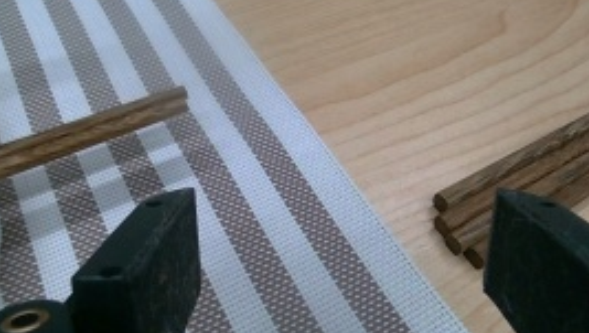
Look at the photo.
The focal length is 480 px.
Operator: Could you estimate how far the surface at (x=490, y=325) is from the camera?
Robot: 140 mm.
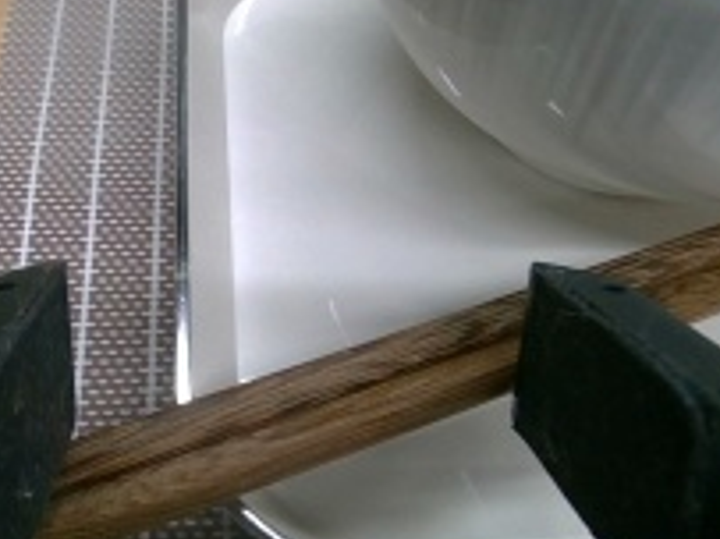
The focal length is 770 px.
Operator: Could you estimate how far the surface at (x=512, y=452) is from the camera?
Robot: 129 mm.
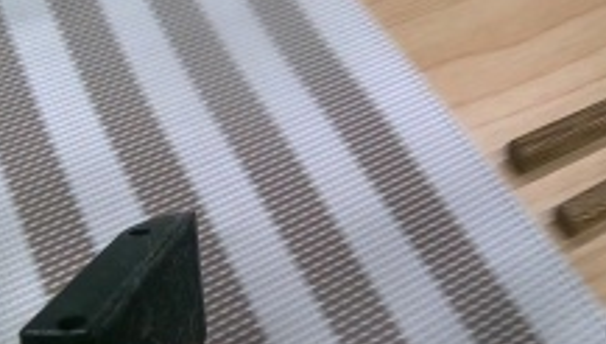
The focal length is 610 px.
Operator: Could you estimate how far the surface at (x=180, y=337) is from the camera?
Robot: 86 mm.
